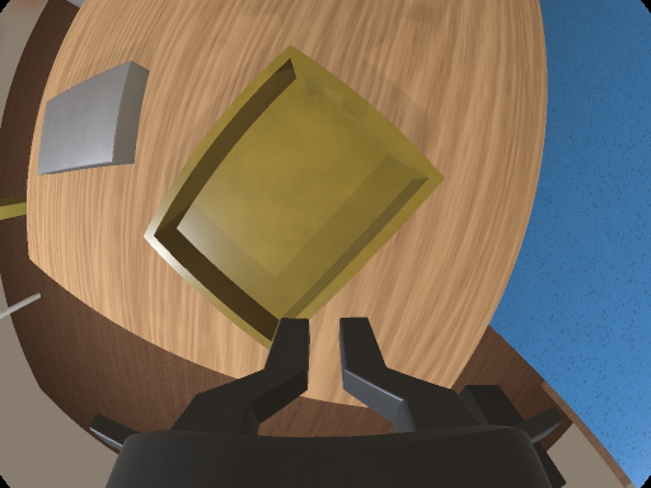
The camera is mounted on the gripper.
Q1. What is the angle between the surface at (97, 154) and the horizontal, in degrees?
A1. 0°

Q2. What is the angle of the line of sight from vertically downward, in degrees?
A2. 12°

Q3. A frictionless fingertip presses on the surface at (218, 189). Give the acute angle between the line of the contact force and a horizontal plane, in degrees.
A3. 90°

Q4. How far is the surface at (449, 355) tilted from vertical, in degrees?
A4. 90°

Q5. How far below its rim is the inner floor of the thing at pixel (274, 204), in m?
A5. 0.028 metres

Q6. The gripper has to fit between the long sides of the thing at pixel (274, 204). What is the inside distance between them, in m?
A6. 0.102 metres

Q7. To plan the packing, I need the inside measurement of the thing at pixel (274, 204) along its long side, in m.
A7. 0.135 metres

